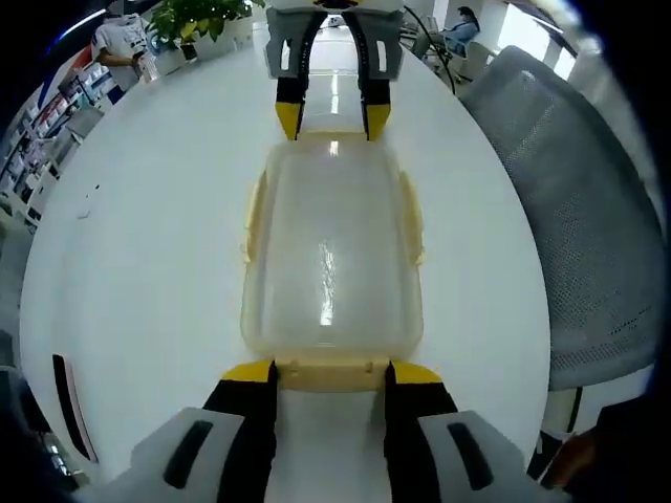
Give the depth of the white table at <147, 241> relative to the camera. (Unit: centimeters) 15.1 centimeters
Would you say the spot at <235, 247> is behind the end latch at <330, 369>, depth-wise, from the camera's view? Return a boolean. True
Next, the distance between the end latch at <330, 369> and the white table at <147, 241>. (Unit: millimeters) 190 millimeters
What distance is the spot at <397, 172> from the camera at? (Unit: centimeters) 16.8 centimeters
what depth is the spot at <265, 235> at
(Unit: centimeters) 14.0 centimeters
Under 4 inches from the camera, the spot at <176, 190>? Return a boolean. False
